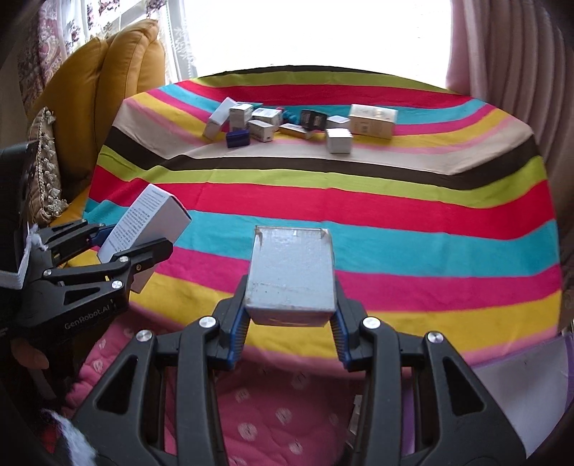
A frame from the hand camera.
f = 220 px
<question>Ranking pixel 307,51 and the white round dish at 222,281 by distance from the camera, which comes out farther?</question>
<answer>White round dish not found.</answer>
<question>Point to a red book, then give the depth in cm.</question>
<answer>Not found.</answer>
